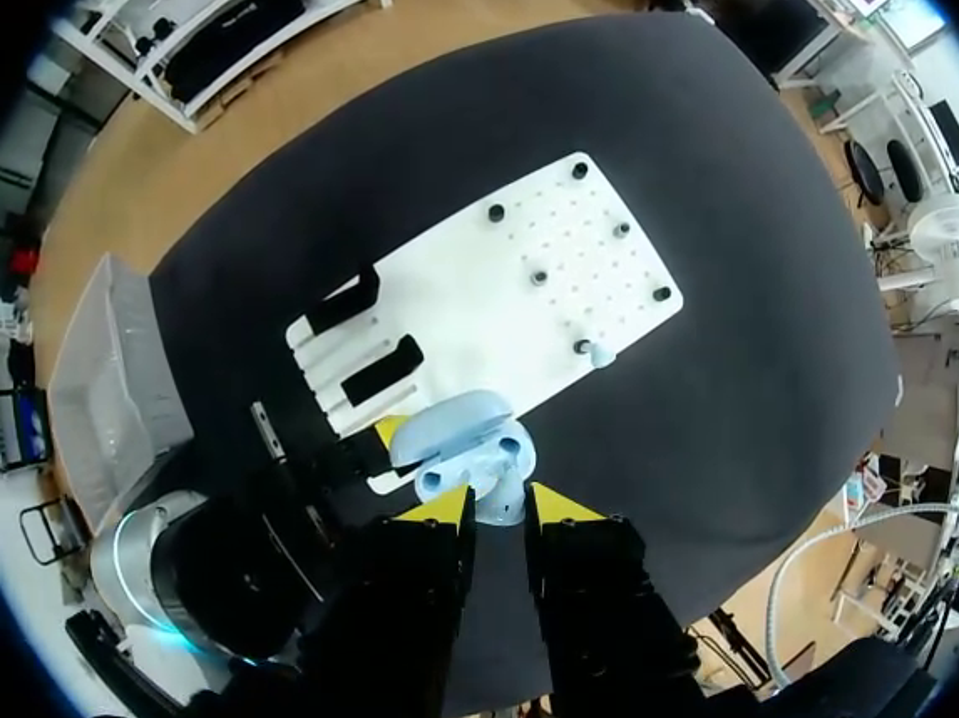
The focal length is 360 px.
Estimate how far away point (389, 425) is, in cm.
14.0
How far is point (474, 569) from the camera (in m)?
0.266
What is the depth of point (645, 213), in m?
0.271
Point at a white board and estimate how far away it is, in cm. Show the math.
Location: (459, 288)
Opposite edges: (434, 225), (532, 407)
Size in the image = √((532 − 434)² + (407 − 225)²) = 207 px
True size ≈ 15.9 cm
Depth = focal length × true size ÷ size in the image = 360 × 15.9 ÷ 207 = 27.7 cm
